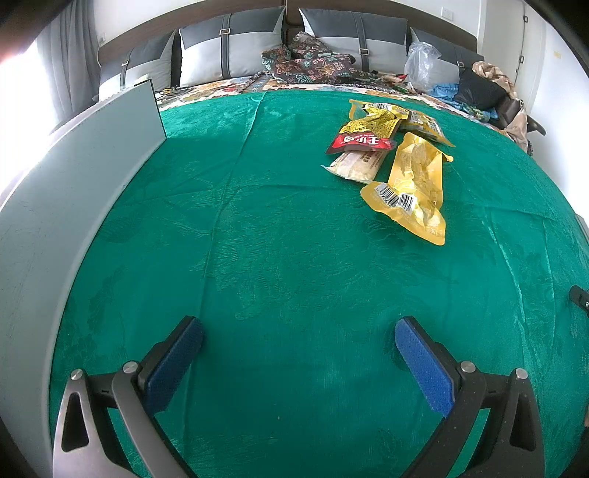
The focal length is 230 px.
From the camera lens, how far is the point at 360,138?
0.196 meters

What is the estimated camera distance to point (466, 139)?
294 mm

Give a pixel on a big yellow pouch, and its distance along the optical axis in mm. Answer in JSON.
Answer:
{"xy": [414, 191], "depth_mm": 150}

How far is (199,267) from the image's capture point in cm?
13.9

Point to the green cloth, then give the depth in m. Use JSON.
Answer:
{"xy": [280, 250], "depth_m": 0.147}

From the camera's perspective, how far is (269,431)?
0.084 meters

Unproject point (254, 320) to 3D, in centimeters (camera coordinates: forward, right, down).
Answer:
(11.9, -2.4, 3.7)

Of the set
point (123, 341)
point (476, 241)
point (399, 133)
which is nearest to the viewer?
point (123, 341)

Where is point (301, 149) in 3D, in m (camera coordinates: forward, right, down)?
(0.225, 0.005, -0.111)

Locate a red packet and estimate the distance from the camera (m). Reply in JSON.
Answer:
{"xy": [359, 142], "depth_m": 0.193}

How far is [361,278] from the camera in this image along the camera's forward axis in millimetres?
134

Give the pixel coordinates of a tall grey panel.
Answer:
(74, 191)

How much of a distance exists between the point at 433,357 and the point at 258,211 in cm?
14.7

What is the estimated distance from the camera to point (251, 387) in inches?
3.84

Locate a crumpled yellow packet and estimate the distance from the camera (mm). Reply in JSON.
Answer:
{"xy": [372, 124], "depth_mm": 213}

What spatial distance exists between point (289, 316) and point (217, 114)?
35.7 centimetres

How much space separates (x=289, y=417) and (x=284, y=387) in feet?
0.053

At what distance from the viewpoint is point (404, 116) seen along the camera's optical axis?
0.798 ft

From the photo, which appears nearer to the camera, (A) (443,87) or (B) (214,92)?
(B) (214,92)

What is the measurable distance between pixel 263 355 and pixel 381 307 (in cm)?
7.1

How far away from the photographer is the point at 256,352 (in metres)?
0.109

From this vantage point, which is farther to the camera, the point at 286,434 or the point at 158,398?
the point at 286,434

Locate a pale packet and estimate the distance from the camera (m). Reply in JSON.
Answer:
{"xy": [355, 166], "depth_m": 0.181}
